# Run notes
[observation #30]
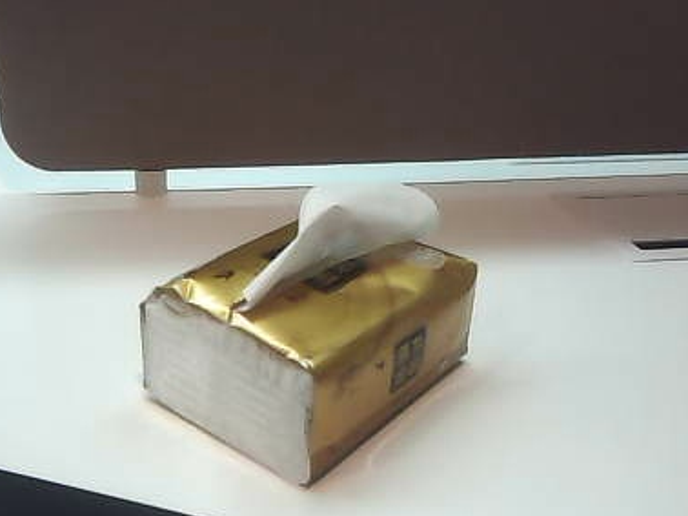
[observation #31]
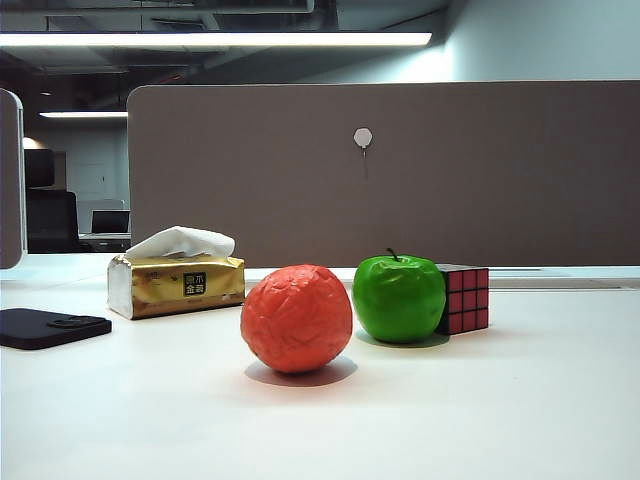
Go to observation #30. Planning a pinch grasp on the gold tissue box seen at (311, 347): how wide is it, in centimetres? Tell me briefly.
Roughly 13.8 cm.
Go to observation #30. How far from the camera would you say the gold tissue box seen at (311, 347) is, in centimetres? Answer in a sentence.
I'd estimate 32.2 cm.
